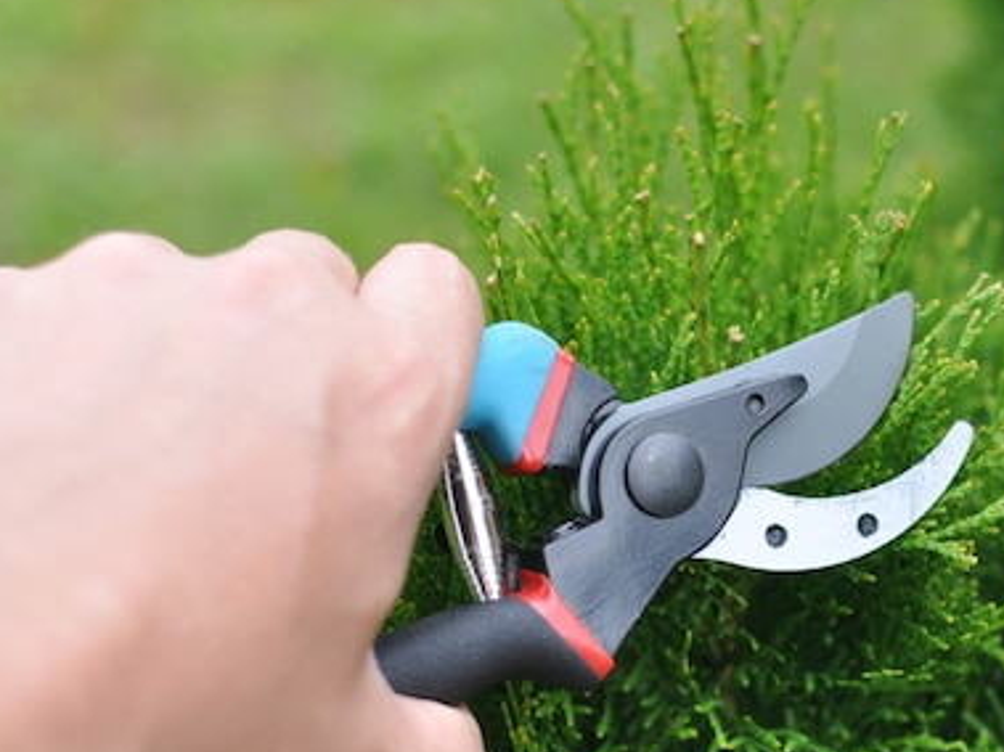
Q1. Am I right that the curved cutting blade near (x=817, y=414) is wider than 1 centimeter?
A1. Yes

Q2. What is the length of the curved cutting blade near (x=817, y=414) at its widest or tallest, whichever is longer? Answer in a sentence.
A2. That's around 7 centimeters.

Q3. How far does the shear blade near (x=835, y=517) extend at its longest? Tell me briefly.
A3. Somewhere around 6 centimeters.

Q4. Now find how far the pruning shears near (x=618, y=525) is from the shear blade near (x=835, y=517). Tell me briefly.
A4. About 4 centimeters apart.

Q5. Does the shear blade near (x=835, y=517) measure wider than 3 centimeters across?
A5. No

